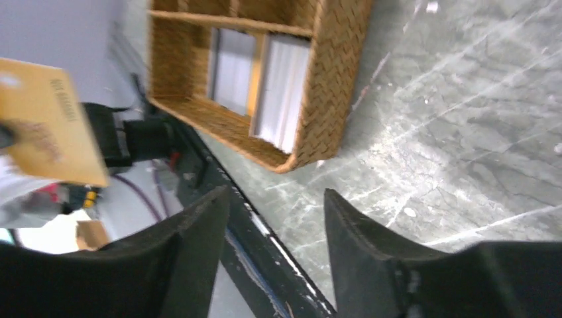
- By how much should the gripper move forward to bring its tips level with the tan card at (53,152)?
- about 26 mm
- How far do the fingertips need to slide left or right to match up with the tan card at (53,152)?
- left 130 mm
